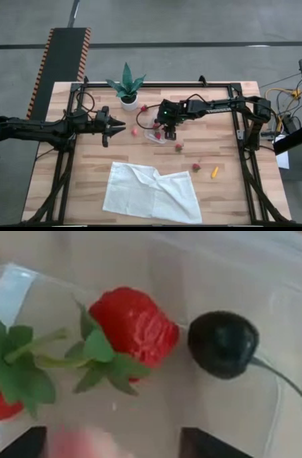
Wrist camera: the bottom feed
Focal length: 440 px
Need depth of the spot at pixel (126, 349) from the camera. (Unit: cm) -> 14.5 centimetres
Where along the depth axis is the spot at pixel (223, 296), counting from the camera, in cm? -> 18.5 centimetres
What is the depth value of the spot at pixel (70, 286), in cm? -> 17.3 centimetres
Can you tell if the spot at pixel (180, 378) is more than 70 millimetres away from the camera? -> yes
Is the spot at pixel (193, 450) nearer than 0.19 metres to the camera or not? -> yes
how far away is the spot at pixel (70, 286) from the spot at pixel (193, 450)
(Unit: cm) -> 9.7 centimetres
